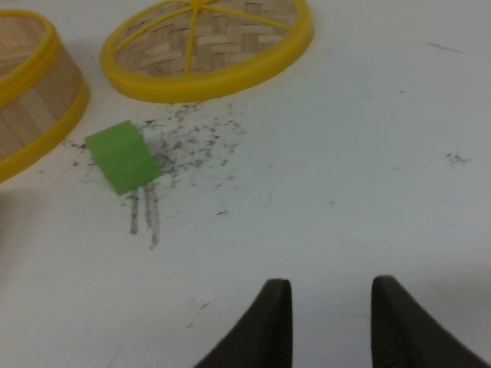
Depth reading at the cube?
~31.8 cm.

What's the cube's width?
~3.4 cm.

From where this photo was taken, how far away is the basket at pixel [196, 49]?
~42.6 cm.

